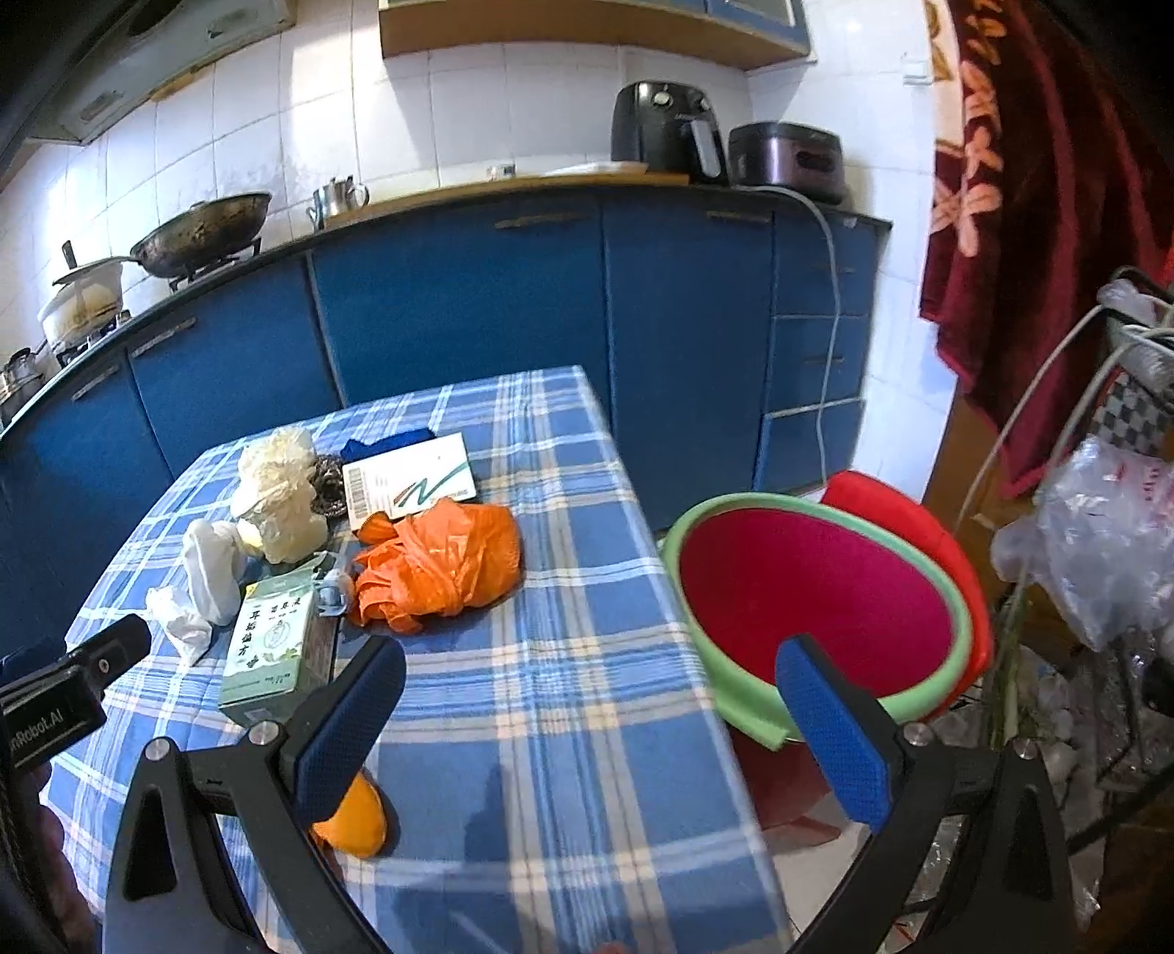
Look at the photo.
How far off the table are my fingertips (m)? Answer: 0.069 meters
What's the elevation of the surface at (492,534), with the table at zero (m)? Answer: 0.028 meters
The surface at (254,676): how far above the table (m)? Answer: 0.026 meters
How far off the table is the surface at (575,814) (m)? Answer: 0.000 meters
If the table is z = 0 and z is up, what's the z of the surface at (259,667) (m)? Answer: 0.027 meters
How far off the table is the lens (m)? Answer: 0.176 meters
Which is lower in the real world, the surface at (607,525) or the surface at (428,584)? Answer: The surface at (607,525)
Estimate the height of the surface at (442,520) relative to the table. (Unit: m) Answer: 0.036 meters
